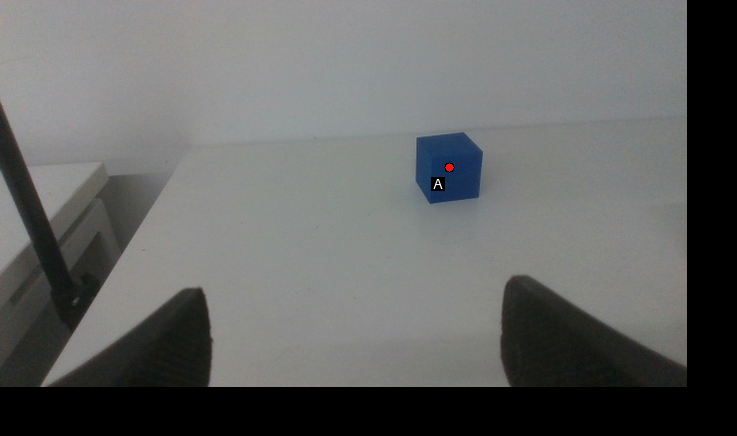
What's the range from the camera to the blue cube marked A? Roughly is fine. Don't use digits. forty-seven centimetres
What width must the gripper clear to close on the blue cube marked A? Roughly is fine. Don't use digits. six centimetres
